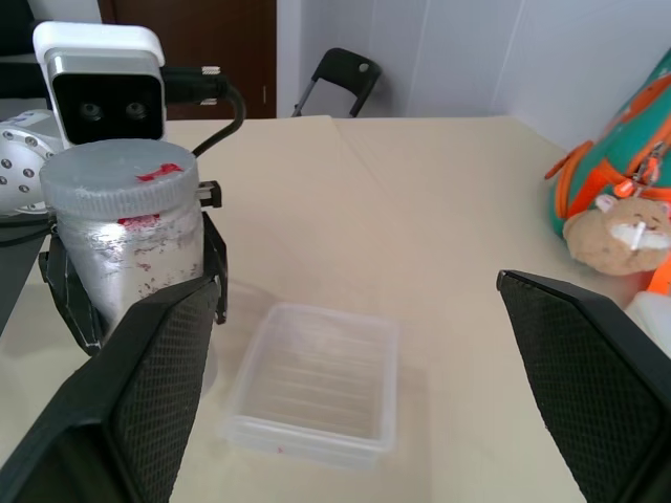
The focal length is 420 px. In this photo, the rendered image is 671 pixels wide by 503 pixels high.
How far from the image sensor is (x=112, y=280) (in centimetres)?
14.8

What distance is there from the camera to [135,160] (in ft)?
0.490

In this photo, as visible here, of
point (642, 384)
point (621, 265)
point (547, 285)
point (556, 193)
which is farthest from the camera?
point (556, 193)

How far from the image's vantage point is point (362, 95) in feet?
4.086

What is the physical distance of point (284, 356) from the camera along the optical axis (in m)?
0.315

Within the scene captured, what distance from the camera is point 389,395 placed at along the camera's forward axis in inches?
11.64

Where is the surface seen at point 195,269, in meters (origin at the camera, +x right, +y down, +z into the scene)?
(-0.055, 0.008, 0.170)

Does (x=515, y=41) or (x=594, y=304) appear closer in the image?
(x=594, y=304)

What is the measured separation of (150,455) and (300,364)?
9.94 inches

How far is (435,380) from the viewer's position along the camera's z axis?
310 millimetres

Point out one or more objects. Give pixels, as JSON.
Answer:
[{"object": "clear shallow box", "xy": [314, 384]}]

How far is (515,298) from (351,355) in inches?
9.32

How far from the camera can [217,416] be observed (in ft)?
0.896

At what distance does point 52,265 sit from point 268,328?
196 millimetres

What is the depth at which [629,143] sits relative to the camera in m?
0.403

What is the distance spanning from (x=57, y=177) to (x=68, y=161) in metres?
0.012

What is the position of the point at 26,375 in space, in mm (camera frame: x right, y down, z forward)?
(-212, 88, 286)

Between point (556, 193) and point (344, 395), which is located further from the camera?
point (556, 193)
